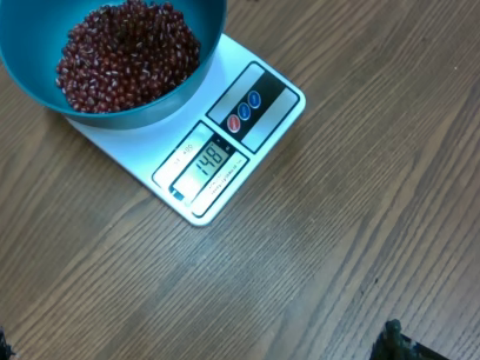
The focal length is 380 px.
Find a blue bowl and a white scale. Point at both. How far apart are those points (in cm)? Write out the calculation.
Blue bowl: pixel (34, 22), depth ≈ 30.2 cm
White scale: pixel (194, 154), depth ≈ 32.7 cm
Difference in the image plane ≈ 16.3 cm
Depth difference = 32.7 − 30.2 = 2.5 cm
Straight-line distance = √(difference in the image plane² + depth difference²) = √(16.3² + 2.5²) = 16.5 cm
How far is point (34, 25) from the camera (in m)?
0.302
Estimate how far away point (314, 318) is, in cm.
31.2
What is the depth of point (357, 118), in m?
0.344
